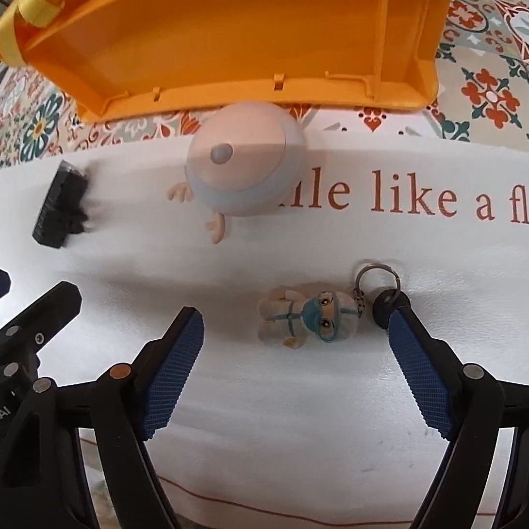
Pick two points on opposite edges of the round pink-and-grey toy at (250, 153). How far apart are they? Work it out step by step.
Actual size ≈ 6.8 cm
Endpoints: (203, 202), (289, 114)
Size in pixels = √((289 − 203)² + (202 − 114)²) = 123 px
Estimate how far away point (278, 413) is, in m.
0.153
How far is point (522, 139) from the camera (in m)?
0.157
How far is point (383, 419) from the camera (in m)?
0.143
